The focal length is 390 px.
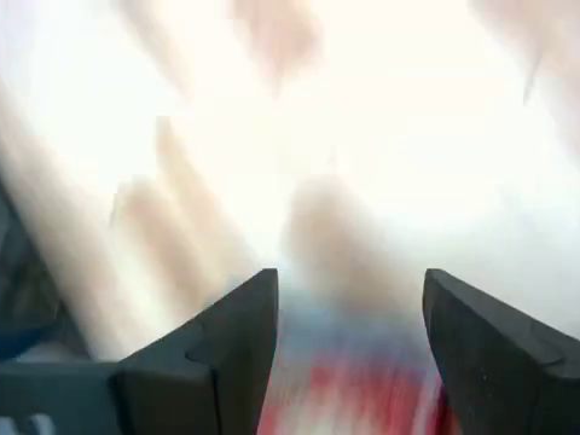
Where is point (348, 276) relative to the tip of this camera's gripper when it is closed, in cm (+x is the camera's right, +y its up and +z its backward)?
(1.8, -1.5, -11.8)

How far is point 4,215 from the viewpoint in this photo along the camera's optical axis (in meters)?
0.250

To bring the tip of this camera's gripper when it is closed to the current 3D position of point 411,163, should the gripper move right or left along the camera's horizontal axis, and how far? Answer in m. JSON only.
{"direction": "right", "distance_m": 0.054}

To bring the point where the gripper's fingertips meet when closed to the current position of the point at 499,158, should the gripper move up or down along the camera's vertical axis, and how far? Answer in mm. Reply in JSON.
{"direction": "up", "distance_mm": 52}

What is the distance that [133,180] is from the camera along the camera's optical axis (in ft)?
0.848

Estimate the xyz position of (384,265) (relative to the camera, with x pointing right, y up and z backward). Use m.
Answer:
(0.055, -0.028, -0.223)

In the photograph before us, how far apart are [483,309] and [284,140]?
182mm

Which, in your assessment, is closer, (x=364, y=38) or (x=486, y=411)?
(x=486, y=411)

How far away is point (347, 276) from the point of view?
22.7 cm

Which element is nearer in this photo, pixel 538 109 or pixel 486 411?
pixel 486 411

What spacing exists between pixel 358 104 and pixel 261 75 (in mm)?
64

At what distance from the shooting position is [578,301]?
0.658ft

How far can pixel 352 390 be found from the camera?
0.726 feet

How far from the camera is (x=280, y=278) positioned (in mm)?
235

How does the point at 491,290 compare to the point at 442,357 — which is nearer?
the point at 442,357

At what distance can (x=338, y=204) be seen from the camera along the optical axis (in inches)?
9.09

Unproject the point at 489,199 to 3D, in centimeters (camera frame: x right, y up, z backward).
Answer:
(11.3, 1.0, -21.5)

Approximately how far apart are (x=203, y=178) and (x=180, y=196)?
19 millimetres

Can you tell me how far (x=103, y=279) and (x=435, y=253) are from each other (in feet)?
0.682

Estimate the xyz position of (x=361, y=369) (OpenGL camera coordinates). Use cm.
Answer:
(4.1, -8.7, -22.1)

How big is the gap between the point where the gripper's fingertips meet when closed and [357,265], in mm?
120

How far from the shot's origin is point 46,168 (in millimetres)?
272

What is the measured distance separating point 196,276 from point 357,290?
0.325ft

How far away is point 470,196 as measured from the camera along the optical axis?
0.217m

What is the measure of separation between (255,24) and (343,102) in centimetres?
7.7
